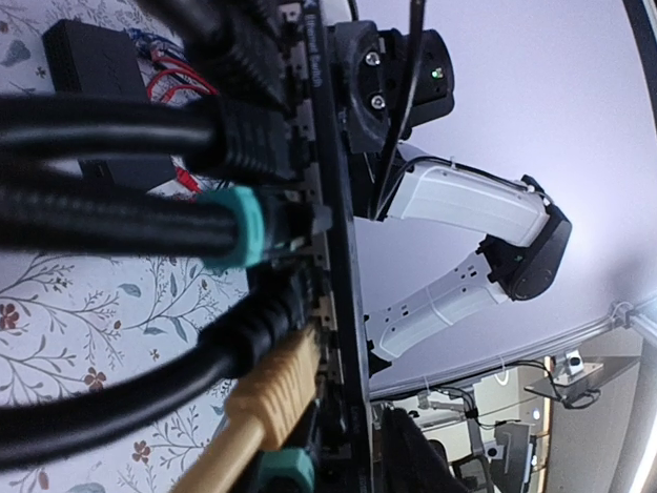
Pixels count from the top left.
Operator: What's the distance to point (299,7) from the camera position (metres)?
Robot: 0.071 m
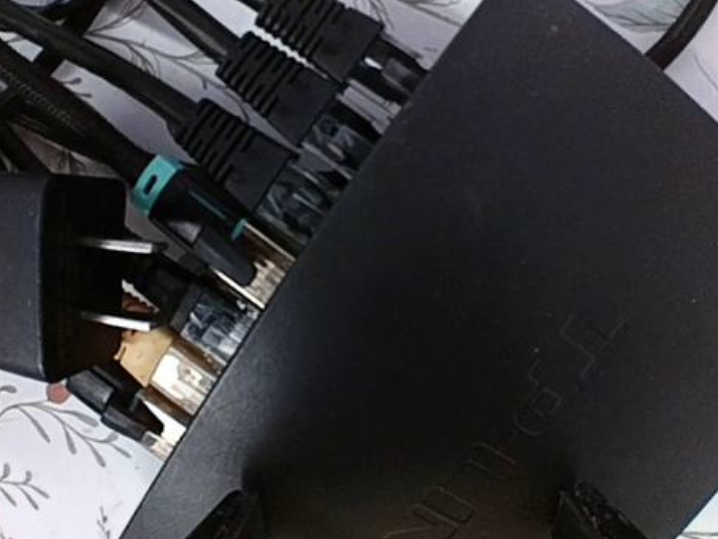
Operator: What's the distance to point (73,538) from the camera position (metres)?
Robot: 0.148 m
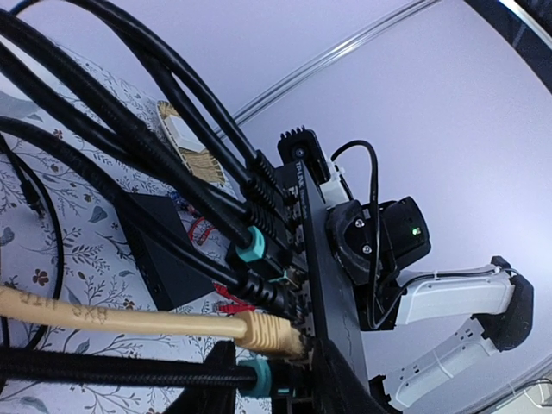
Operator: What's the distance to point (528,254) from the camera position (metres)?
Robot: 0.531 m
